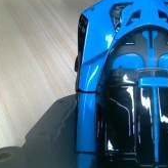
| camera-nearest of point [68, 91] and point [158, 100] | Point [158, 100]. |
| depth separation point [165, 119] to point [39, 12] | 0.149 meters. |
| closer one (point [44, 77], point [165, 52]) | Point [165, 52]. |
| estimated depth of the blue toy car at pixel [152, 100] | 0.075 meters. |
